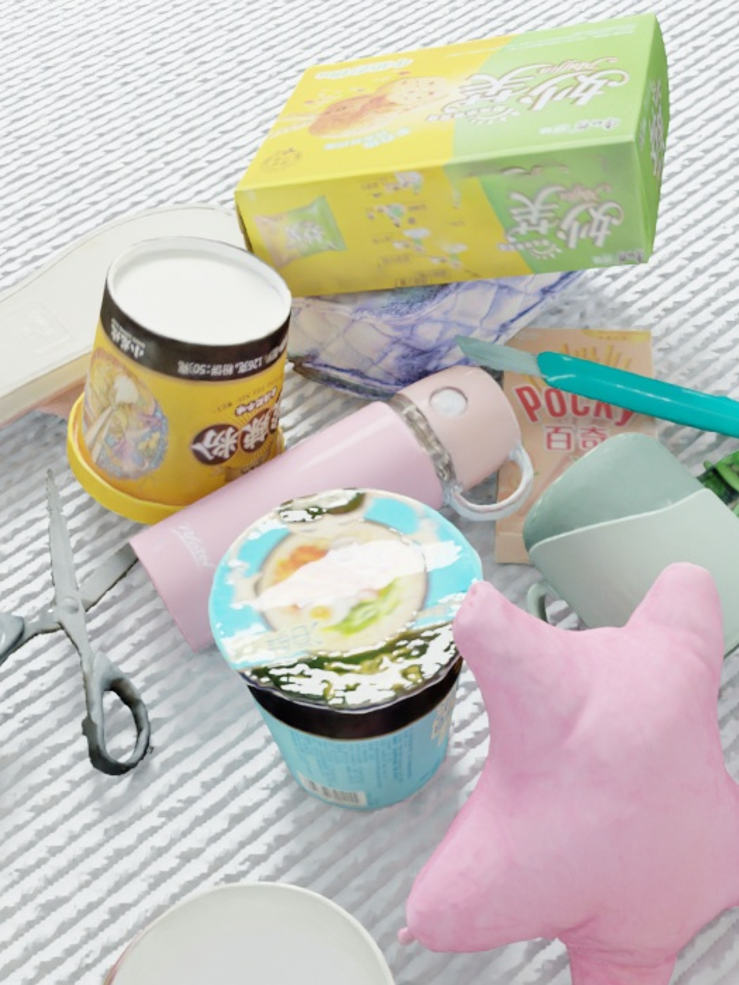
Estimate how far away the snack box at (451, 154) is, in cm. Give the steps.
Edges: (237, 184), (666, 135)
Real size across the view ~ 23.3 cm
Size in the image = sqrt((666 - 237)**2 + (184 - 135)**2) = 432 px
Focal length ~ 1290 px
Distance = focal length * real size / size in the image = 1290 * 23.3 / 432 = 69.6 cm
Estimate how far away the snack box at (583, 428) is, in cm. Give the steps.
Edges: (538, 327), (527, 563)
Real size across the view ~ 12.9 cm
Size in the image = sqrt((538 - 527)**2 + (563 - 327)**2) = 236 px
Distance = focal length * real size / size in the image = 1290 * 12.9 / 236 = 70.5 cm
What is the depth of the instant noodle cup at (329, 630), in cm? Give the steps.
Edges: (347, 488), (347, 808)
Real size across the view ~ 14.0 cm
Size in the image = 808 - 488 = 320 px
Distance = focal length * real size / size in the image = 1290 * 14.0 / 320 = 56.4 cm
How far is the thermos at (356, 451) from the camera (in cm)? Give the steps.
Edges: (153, 586), (517, 422)
Real size across the view ~ 20.0 cm
Size in the image = sqrt((517 - 153)**2 + (586 - 422)**2) = 399 px
Distance = focal length * real size / size in the image = 1290 * 20.0 / 399 = 64.7 cm
